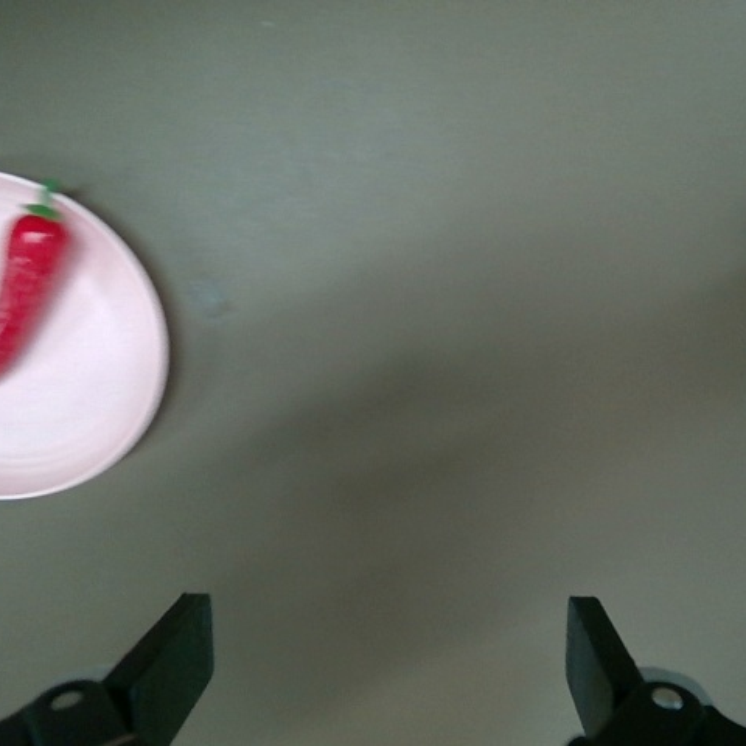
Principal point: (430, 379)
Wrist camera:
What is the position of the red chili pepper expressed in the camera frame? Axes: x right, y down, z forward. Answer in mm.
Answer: [-224, -81, 341]
